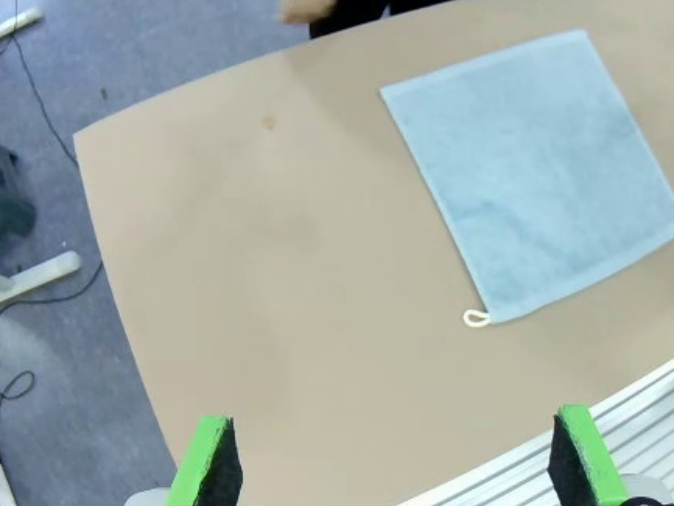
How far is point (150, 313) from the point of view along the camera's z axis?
66.0 cm

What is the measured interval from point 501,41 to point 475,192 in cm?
25.0

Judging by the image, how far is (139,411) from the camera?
147.4 centimetres

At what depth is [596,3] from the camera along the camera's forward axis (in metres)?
0.796

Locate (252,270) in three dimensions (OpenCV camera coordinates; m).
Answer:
(-0.101, 0.020, 0.675)

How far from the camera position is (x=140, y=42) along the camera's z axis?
178.1 centimetres

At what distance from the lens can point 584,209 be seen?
2.303 feet

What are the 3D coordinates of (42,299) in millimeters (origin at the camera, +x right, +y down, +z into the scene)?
(-890, 133, 1543)

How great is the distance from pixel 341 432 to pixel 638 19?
2.610 feet

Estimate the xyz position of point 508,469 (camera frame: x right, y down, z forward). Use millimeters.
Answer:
(243, 313, 747)

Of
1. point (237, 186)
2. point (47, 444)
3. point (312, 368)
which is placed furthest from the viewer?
point (47, 444)

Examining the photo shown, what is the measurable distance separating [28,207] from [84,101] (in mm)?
400

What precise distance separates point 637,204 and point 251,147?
1.740 ft

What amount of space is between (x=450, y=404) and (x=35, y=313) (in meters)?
1.375

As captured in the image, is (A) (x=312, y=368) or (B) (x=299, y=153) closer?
(A) (x=312, y=368)

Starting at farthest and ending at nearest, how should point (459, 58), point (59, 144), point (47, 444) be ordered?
point (59, 144), point (47, 444), point (459, 58)

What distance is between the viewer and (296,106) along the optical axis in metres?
0.730

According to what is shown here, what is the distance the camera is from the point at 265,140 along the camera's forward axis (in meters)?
0.717

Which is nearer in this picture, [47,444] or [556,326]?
[556,326]

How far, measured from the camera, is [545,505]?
28.87 inches

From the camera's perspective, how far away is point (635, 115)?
74.3cm

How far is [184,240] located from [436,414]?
37.0cm

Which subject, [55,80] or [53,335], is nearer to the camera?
[53,335]
